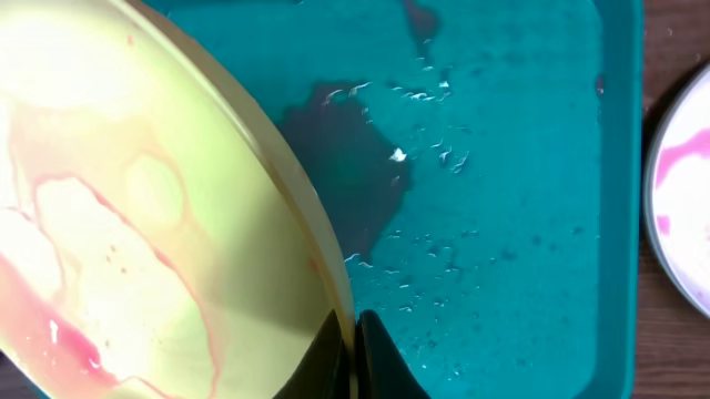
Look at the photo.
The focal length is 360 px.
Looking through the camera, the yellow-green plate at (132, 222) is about 11.5 cm away.
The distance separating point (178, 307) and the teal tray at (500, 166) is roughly 19.8 cm.
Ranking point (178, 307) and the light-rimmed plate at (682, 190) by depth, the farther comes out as the light-rimmed plate at (682, 190).
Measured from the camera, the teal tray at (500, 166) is 23.1 cm away.
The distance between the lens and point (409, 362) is 24.2 cm.
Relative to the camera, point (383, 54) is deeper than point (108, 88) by 13.0 cm.
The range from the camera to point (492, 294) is 23.6 cm.
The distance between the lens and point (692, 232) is 22.1 cm.
